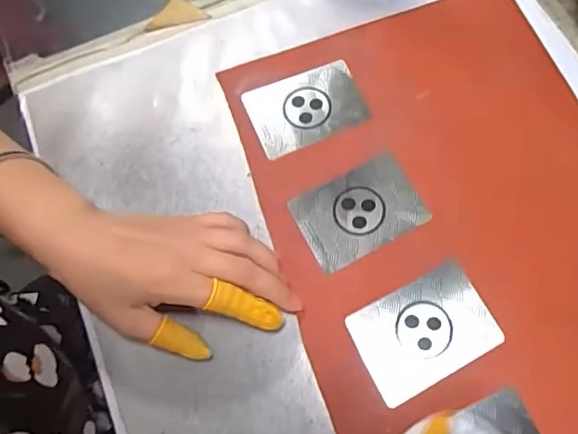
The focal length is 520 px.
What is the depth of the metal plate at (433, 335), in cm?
34.6
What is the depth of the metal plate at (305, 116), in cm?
40.8
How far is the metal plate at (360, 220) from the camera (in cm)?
37.7
